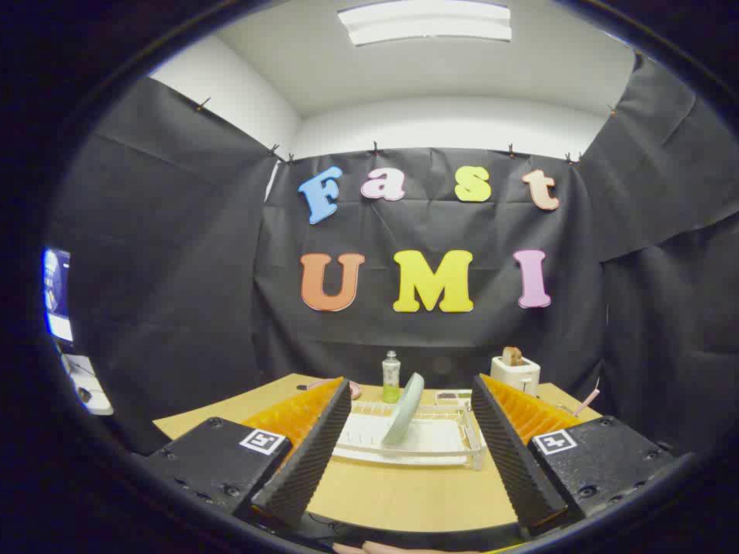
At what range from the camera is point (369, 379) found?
1024mm

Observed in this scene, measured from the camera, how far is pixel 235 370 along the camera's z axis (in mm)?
905

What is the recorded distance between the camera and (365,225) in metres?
1.18

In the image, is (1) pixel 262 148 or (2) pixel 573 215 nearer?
(2) pixel 573 215

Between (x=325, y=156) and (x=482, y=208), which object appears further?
(x=325, y=156)

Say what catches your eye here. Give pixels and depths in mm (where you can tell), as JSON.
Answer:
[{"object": "pink dish", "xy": [352, 385]}, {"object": "small basket", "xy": [452, 397], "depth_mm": 728}, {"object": "wooden table", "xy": [408, 497]}, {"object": "white toaster", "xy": [515, 374], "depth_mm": 600}, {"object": "pale green plate", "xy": [403, 410]}]

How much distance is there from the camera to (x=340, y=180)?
1.26m

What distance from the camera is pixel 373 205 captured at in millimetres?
1198

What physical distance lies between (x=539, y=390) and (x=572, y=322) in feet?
1.48

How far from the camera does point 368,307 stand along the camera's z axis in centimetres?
109.8

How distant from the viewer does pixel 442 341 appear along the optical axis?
100.3 cm

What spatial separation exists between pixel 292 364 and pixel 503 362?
0.92 m

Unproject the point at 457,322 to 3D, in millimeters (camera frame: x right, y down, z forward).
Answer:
(376, 224, 1008)

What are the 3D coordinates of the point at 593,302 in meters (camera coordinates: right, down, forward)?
(1.080, 0.135, 0.834)

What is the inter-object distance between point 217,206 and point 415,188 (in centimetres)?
97.6

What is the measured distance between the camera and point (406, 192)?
1.19m

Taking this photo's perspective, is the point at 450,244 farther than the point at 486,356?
Yes

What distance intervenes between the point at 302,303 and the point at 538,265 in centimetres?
113.6
